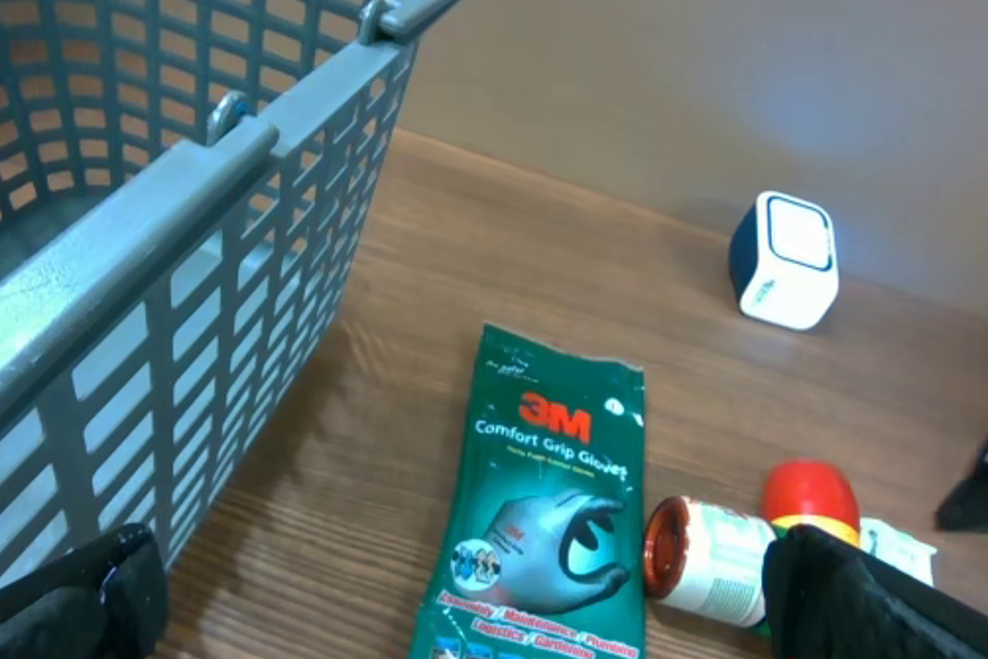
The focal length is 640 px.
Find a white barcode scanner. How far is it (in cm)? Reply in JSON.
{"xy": [784, 272], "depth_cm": 61.9}
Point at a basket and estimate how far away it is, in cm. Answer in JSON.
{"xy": [115, 130], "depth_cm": 46.3}
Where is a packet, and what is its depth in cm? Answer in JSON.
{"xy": [532, 608], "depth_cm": 35.7}
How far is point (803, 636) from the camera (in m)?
0.091
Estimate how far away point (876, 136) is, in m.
0.661
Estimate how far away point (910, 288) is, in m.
0.770
